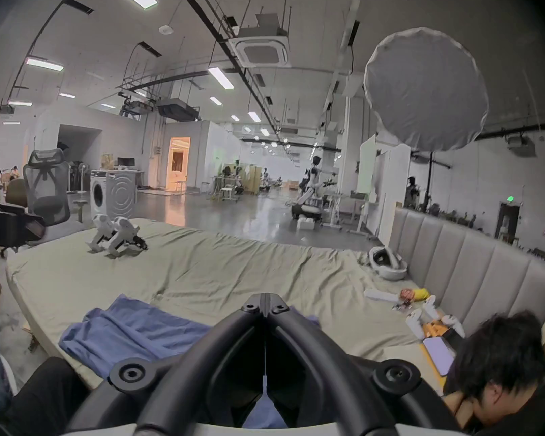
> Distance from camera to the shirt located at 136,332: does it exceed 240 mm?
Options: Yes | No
Yes
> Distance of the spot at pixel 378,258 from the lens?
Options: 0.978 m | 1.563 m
0.978 m
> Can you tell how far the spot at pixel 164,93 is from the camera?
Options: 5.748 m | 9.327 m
5.748 m
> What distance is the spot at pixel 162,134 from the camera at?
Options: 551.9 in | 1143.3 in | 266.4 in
266.4 in
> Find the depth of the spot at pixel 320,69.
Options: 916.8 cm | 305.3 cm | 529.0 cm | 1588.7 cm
529.0 cm
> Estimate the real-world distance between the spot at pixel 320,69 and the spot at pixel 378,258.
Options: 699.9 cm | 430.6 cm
699.9 cm
